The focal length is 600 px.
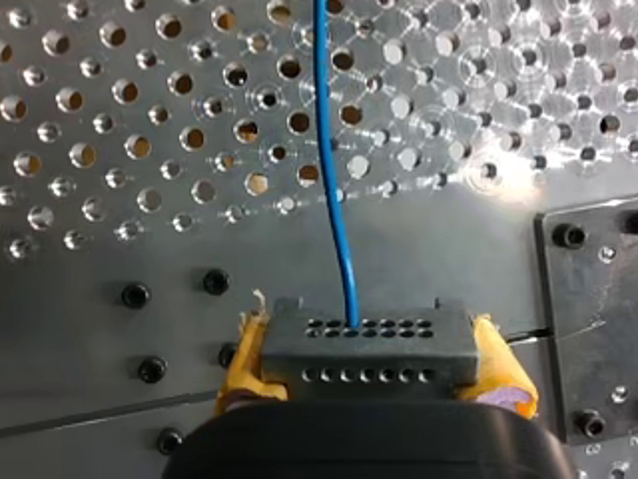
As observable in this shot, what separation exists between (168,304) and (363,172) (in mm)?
91

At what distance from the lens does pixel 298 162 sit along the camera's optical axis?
0.231 metres

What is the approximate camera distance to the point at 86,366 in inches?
9.39

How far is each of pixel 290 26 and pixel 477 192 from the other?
0.310ft

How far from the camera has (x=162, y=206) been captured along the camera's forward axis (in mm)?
231

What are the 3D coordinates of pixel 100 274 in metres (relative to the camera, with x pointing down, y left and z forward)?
(0.013, 0.082, 0.234)

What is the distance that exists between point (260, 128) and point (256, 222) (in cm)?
3.5

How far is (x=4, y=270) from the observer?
23.3cm

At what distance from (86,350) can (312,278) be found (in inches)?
3.57

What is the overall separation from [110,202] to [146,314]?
0.044 metres

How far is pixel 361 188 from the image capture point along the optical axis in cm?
23.3

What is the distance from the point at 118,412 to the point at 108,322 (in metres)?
0.037

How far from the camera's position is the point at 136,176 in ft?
0.754

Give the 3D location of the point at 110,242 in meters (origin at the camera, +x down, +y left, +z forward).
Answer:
(0.001, 0.078, 0.233)

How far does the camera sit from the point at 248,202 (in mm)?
232

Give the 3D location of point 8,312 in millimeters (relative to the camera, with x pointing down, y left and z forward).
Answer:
(28, 116, 235)

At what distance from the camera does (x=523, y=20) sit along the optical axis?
8.91 inches

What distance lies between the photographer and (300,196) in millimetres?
232
